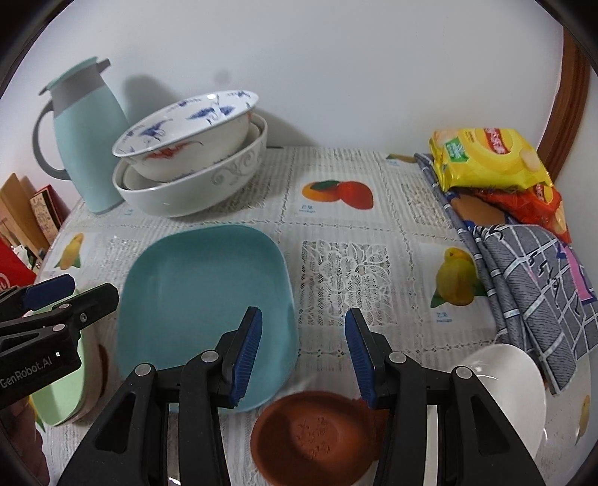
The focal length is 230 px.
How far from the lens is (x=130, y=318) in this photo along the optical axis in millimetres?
143

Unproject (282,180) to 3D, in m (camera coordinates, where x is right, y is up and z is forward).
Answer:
(-0.026, 0.093, 0.276)

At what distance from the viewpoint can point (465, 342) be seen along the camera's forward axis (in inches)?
6.06

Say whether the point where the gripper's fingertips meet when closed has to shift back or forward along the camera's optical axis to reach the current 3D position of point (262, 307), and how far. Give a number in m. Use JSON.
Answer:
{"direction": "forward", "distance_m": 0.040}

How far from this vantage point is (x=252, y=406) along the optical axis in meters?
0.11

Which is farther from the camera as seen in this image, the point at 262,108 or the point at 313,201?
the point at 262,108

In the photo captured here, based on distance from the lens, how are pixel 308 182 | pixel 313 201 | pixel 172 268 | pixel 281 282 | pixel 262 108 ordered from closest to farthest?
1. pixel 281 282
2. pixel 172 268
3. pixel 313 201
4. pixel 308 182
5. pixel 262 108

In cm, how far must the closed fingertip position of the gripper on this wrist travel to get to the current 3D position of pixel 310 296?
5.4

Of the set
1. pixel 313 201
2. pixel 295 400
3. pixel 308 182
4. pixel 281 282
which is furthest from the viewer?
pixel 308 182

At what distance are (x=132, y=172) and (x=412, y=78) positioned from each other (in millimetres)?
408

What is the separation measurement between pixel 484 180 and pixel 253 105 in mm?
284

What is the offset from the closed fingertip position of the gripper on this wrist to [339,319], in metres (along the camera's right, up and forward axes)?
(0.026, -0.013, 0.042)

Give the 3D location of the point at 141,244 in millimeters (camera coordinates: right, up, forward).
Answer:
(-184, 12, 214)

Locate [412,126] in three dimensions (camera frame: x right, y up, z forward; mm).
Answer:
(178, 210, 303)

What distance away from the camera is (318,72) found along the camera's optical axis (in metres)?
0.25

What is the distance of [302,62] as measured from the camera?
0.780 ft

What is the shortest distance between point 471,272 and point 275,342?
0.20 metres

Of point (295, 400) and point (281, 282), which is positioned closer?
point (295, 400)

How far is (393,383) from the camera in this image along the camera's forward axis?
6.7cm

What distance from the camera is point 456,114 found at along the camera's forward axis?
272mm

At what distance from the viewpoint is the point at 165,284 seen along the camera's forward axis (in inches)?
6.99

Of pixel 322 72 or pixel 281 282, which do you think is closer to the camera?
pixel 281 282

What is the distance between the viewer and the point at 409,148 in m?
0.33

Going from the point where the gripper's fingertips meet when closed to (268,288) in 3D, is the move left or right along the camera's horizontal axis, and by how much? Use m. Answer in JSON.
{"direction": "left", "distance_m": 0.028}

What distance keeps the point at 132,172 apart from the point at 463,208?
16.31 inches

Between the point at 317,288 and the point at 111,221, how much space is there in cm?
29.8

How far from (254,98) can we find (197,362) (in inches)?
10.33
